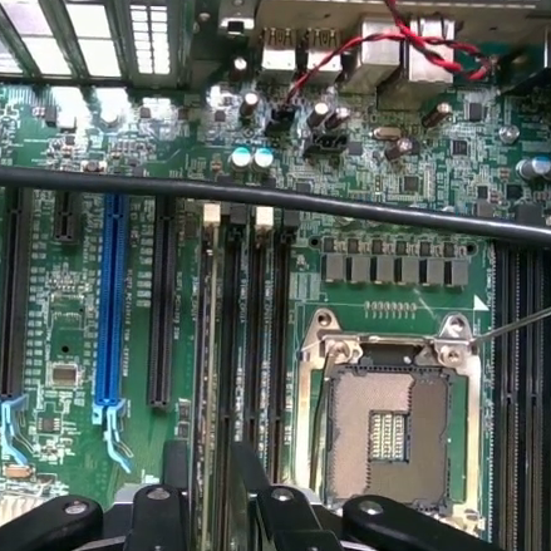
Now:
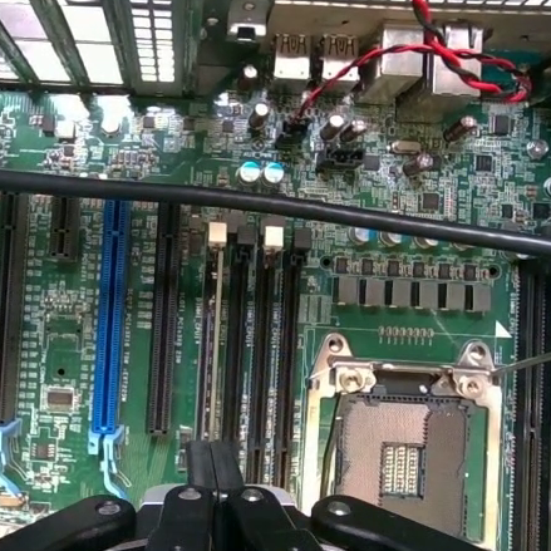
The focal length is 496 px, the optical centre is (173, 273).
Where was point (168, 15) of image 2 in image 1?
[164, 9]
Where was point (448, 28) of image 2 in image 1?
[422, 20]
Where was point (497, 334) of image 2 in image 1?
[475, 307]
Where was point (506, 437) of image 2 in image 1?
[485, 404]
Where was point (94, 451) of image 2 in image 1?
[98, 421]
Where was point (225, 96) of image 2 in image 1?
[217, 87]
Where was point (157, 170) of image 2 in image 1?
[154, 157]
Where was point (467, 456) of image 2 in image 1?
[449, 422]
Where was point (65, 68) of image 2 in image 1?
[67, 62]
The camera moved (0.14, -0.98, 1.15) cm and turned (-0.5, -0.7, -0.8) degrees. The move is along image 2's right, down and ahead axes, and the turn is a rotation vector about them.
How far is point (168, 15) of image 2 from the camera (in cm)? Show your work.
Match in image 1: (164, 9)
Lens distortion: small
Without the rotation = (164, 9) rotated by (0.5, 0.7, 0.8) degrees = (174, 3)
Shift in y = 3 − 15 = -12 px
Pixels from centre = 3 − 273 = -270 px
Depth = (focal length × move down − pixels from centre × move ahead) / shift = (496 × (-0.98) − (-270) × 1.15) / (-12) = (-486.08 − (-310.5)) / (-12) = -175.58 / (-12) = 14.6 cm
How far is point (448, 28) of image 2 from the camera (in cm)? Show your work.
Match in image 1: (422, 20)
Lens distortion: small
Without the rotation = (422, 20) rotated by (0.5, 0.7, 0.8) degrees = (434, 16)
Shift in x = 434 − 448 = -14 px
Pixels from centre = 434 − 173 = 261 px
Depth = (focal length × move right − pixels from centre × move ahead) / shift = (496 × 0.14 − 261 × 1.15) / (-14) = (69.44 − 300.15) / (-14) = -230.71 / (-14) = 16.5 cm
